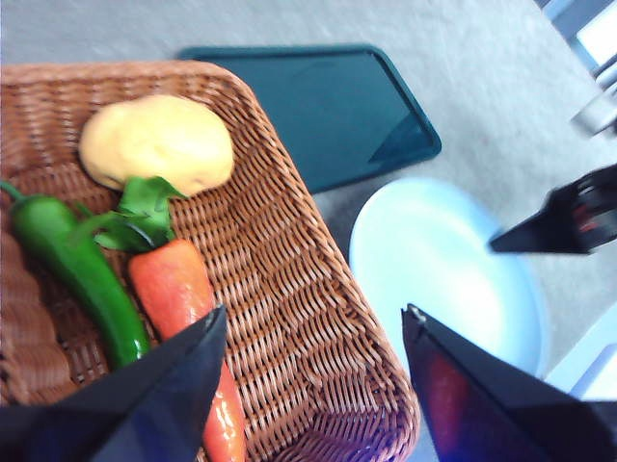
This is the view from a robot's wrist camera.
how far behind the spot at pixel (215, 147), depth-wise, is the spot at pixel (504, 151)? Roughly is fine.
287 millimeters

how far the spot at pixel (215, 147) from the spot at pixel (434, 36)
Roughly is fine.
471 millimeters

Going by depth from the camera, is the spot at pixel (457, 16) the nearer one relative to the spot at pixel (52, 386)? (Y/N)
N

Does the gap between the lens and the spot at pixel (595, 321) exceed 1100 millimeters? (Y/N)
N

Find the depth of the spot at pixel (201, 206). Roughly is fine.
321 millimeters

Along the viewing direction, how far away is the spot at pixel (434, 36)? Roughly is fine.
625 millimeters

